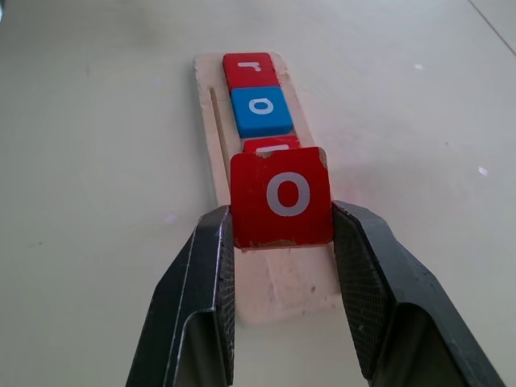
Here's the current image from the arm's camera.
The breadth of the red block near (280, 187) is about 1.2 inches.
The distance from the camera to the wooden tray is 5.8 inches.
